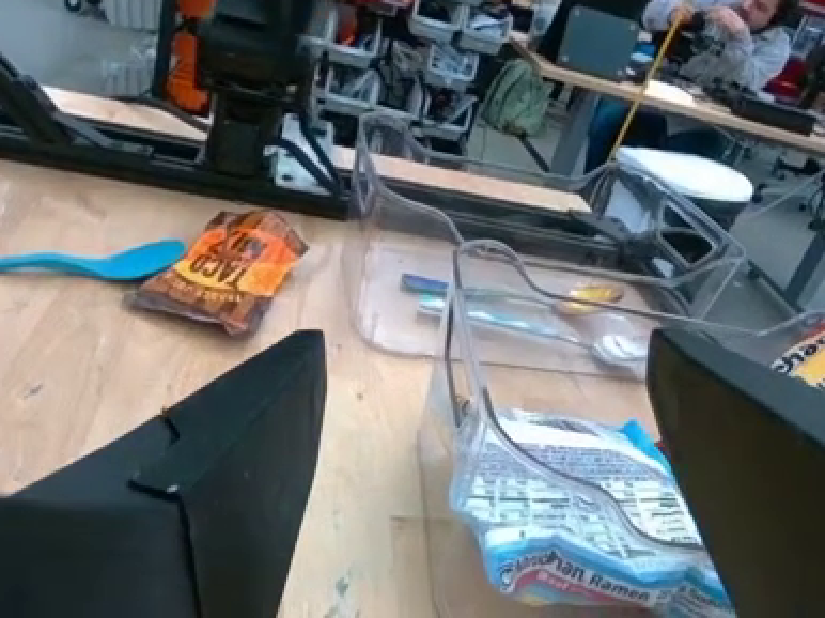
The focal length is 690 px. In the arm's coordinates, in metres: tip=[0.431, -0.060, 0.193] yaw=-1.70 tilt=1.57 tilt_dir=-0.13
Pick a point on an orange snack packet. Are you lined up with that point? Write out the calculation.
Orange snack packet: at (223, 283)
Where the gripper would land if lowered vertically: below the picture
Error right in the picture ≈ -0.099 m
Error up in the picture ≈ 0.297 m
Picture right, in the arm's axes = (cos(yaw), sin(yaw)) = (cos(-1.70), sin(-1.70)) = (-0.129, -0.992)
Picture up, in the arm's axes = (-sin(yaw), cos(yaw)) = (0.992, -0.129)
Move = error right × picture right + error up × picture up = -0.099 × (-0.129, -0.992) + 0.297 × (0.992, -0.129) = (0.307, 0.060) m
Target = tip + move = (0.431, -0.060) + (0.307, 0.060) = (0.738, 0.000) m
Length of the move = √(0.307² + 0.060²) = 0.313 m
Lined up (within 0.02 m)? 0.313 ≥ 0.02, so no
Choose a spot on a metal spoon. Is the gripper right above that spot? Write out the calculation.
Metal spoon: at (616, 349)
Where the gripper would land if lowered vertically: below the picture
Error right in the picture ≈ 0.172 m
Error up in the picture ≈ 0.335 m
Picture right, in the arm's axes = (cos(yaw), sin(yaw)) = (cos(-1.70), sin(-1.70)) = (-0.129, -0.992)
Picture up, in the arm's axes = (-sin(yaw), cos(yaw)) = (0.992, -0.129)
Move = error right × picture right + error up × picture up = 0.172 × (-0.129, -0.992) + 0.335 × (0.992, -0.129) = (0.310, -0.214) m
Target = tip + move = (0.431, -0.060) + (0.310, -0.214) = (0.741, -0.274) m
Length of the move = √(0.310² + (-0.214)²) = 0.377 m
Lined up (within 0.02 m)? 0.377 ≥ 0.02, so no
